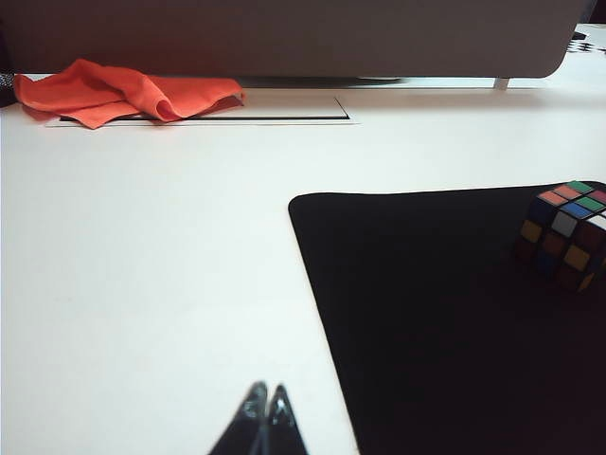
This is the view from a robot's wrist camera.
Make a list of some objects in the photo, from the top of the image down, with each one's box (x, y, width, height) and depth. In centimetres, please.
1. dark monitor: [0, 0, 585, 78], 64.0 cm
2. orange cloth: [13, 59, 229, 70], 58.5 cm
3. rubik's cube: [514, 181, 92, 111], 31.7 cm
4. black mat: [289, 186, 317, 269], 27.9 cm

